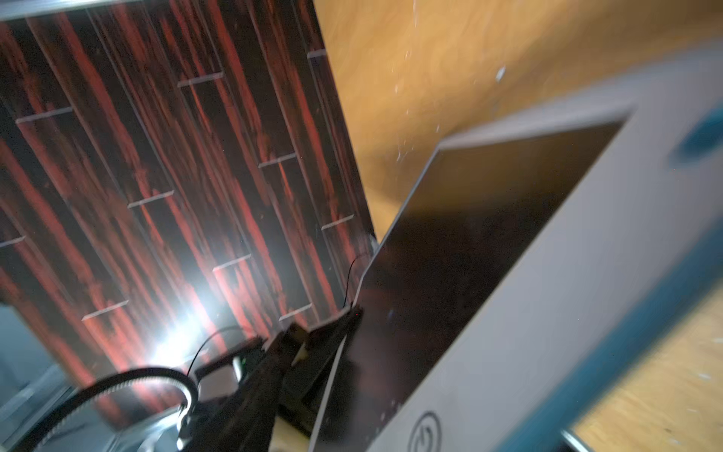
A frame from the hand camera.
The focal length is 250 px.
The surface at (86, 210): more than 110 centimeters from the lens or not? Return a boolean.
False

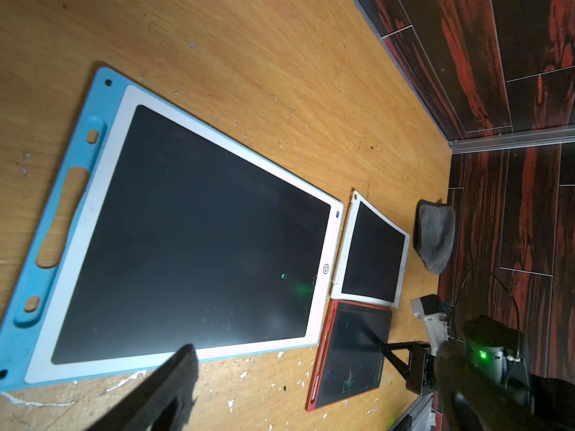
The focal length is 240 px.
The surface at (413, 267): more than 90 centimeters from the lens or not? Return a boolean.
False

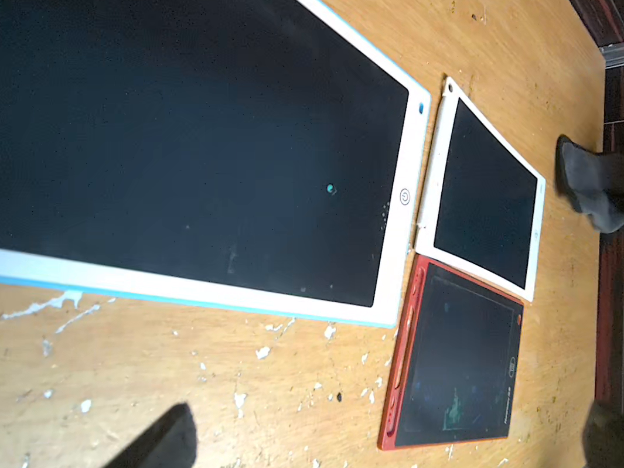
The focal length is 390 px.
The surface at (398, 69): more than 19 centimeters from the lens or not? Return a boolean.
True

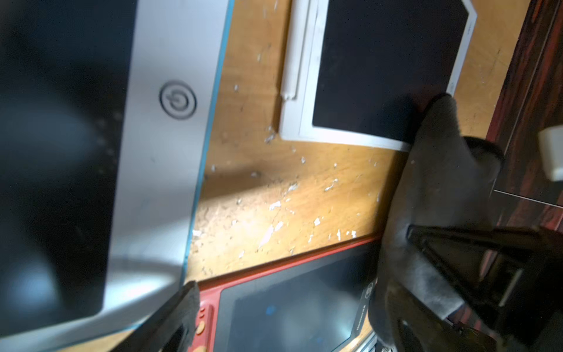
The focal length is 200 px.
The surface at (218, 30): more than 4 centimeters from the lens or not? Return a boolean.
True

